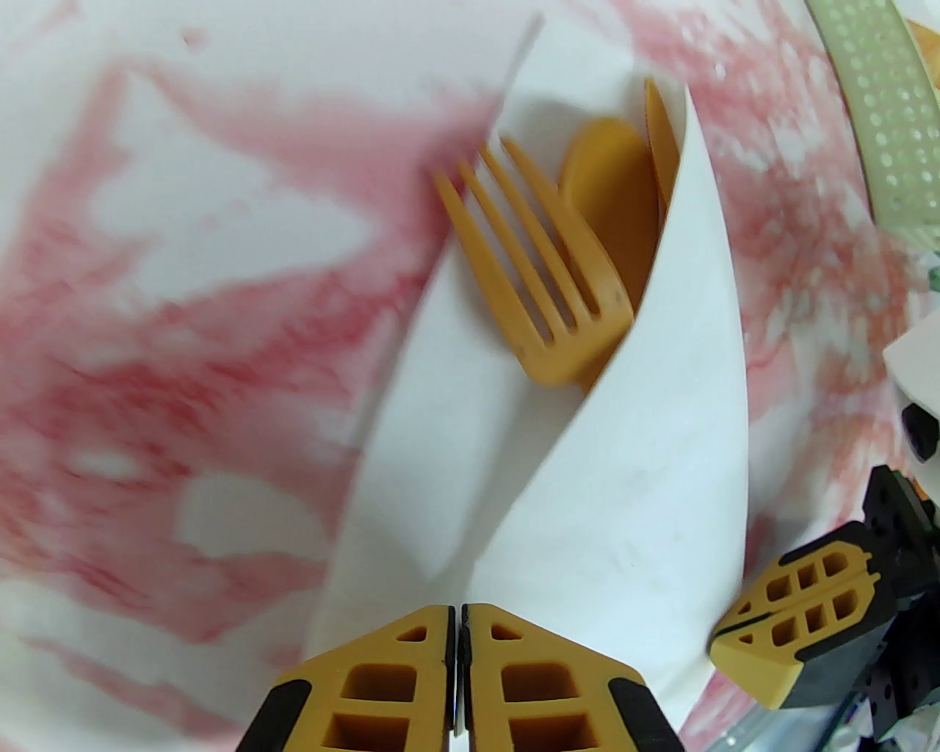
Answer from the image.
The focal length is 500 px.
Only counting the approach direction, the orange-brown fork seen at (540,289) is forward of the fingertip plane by 1.0 in.
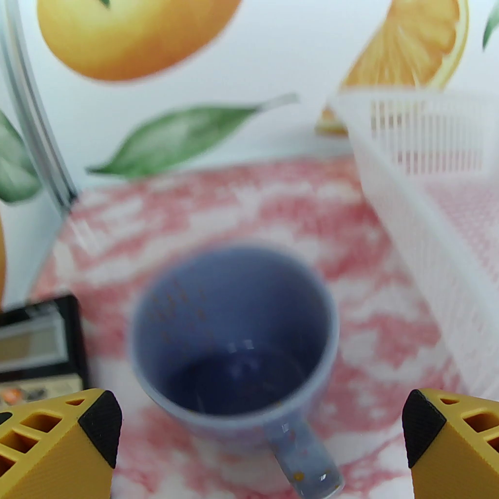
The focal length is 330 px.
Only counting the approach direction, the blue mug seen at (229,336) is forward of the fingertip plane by 3.8 in.
